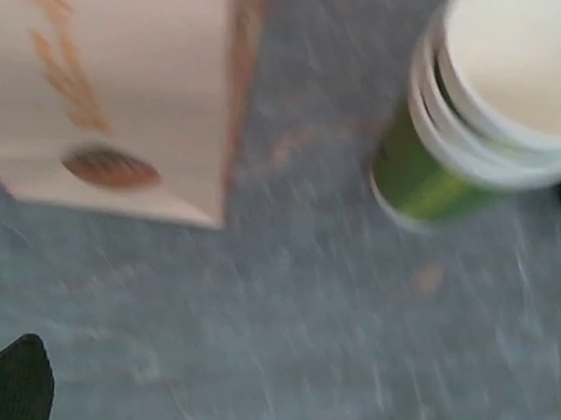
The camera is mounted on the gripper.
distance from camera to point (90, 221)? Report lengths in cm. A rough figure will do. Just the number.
33
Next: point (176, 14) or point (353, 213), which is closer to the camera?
point (176, 14)
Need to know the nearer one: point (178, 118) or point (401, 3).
point (178, 118)
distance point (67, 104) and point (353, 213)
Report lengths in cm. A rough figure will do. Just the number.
18
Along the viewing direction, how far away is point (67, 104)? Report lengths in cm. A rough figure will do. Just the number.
23
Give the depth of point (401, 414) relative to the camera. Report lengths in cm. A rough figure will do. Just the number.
32
